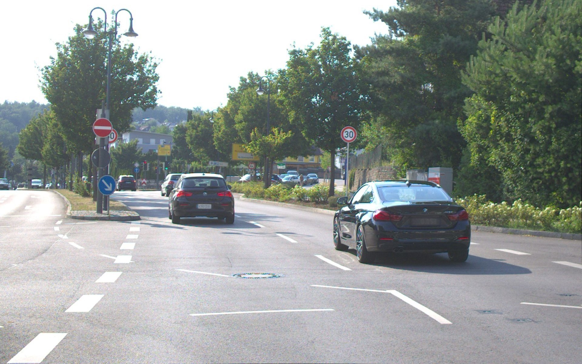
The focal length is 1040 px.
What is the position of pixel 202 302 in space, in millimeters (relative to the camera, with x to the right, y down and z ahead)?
(-982, 1402, 11835)

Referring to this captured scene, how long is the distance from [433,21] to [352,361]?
33937 mm

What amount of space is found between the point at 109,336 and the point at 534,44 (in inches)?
902

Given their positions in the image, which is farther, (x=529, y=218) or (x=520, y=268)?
(x=529, y=218)

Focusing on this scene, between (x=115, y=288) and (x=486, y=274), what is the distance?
5643 millimetres

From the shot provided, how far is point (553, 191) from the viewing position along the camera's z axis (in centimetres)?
3021

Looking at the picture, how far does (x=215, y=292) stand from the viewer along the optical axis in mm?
13016

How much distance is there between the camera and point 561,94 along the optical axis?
1152 inches

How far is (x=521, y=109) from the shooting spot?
31.8 metres

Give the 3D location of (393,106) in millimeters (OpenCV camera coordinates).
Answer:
(4105, -2827, 40841)

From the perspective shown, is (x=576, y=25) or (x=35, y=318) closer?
(x=35, y=318)

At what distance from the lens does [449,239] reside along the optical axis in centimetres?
1637

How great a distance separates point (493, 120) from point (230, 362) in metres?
26.2

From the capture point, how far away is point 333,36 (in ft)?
138

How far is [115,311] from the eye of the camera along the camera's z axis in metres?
11.0

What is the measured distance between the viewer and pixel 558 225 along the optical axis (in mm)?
24969

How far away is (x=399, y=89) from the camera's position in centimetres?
4185

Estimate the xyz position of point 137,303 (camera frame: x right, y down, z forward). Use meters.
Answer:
(-1.70, 1.39, 11.66)

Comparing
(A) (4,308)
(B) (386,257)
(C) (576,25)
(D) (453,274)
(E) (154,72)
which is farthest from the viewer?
(E) (154,72)

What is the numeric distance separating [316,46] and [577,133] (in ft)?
54.9

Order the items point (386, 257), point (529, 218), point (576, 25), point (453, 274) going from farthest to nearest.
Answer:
point (576, 25), point (529, 218), point (386, 257), point (453, 274)

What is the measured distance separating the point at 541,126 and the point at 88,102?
65.1 ft

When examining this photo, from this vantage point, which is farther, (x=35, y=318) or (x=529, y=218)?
(x=529, y=218)
